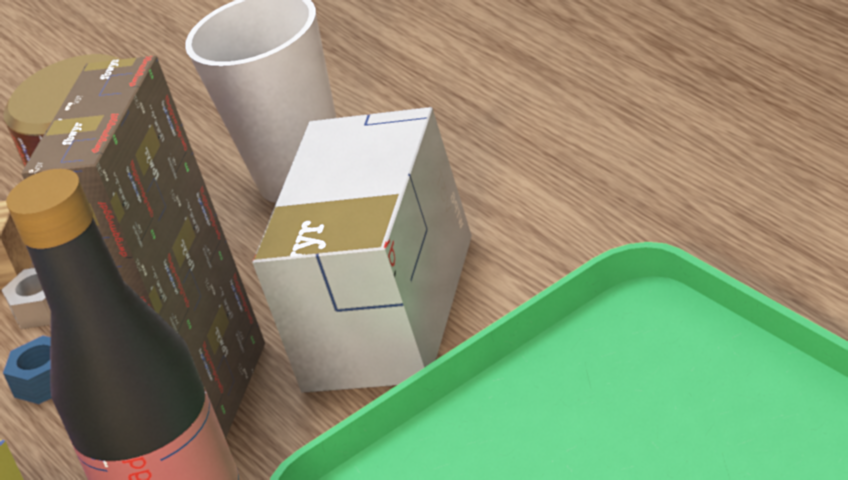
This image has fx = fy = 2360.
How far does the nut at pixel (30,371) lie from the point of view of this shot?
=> Estimated at 1217 mm.
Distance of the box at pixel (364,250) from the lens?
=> I'd say 1107 mm.
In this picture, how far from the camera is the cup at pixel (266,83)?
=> Its depth is about 1260 mm.
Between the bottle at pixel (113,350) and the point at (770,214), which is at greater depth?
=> I think the point at (770,214).
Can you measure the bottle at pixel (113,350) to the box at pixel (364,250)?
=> 189 mm or so.
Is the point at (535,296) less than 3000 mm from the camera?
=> Yes
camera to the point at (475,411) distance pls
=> Its depth is about 1117 mm.
